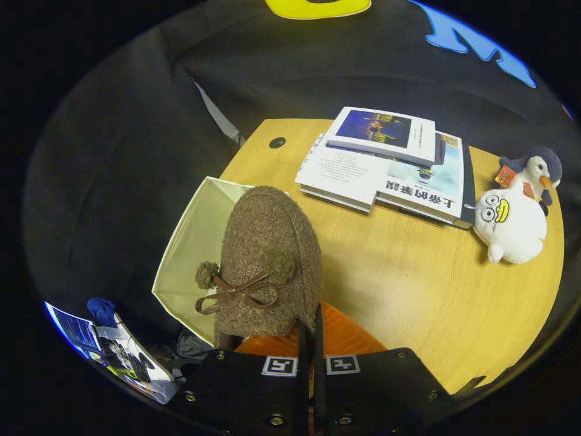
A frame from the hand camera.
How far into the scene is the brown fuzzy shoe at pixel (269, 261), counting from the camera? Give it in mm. 114 millimeters
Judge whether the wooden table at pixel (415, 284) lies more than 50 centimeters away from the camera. No
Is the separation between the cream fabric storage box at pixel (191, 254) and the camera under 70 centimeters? Yes
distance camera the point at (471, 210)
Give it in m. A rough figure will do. 0.27 meters
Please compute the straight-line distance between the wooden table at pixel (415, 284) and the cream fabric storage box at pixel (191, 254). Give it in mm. 441 millimeters
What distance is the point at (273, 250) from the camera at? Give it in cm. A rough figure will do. 12 centimeters
